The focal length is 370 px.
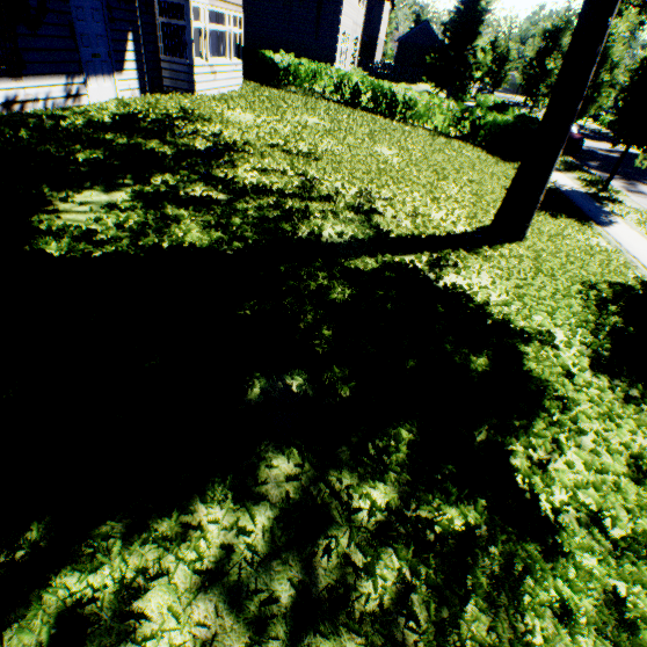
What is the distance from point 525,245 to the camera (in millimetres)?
8590

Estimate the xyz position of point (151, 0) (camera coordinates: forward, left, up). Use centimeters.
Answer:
(1061, 509, 958)

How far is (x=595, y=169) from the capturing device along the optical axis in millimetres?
19769

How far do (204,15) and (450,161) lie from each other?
31.8 ft

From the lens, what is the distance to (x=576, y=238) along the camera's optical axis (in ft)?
33.0

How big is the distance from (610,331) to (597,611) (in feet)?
16.2

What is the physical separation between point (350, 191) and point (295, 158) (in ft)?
6.37

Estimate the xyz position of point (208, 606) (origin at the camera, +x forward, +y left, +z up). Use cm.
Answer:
(215, 64, -158)

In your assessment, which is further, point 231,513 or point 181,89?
point 181,89

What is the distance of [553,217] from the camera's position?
1130cm

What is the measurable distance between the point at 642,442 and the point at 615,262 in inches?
265

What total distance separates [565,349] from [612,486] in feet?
7.67

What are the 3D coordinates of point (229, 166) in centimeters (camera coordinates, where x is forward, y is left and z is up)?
(759, 196, 328)

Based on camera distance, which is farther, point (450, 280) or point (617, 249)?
point (617, 249)

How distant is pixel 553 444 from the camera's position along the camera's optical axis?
380 cm

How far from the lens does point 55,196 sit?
5.15m

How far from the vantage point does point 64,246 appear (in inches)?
169

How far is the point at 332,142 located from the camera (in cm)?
1155

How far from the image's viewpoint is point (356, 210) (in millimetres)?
7190

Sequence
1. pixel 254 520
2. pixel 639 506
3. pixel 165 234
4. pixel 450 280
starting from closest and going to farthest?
1. pixel 254 520
2. pixel 639 506
3. pixel 165 234
4. pixel 450 280

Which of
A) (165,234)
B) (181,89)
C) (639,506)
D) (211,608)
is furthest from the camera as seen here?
(181,89)

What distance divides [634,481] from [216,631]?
4031 millimetres
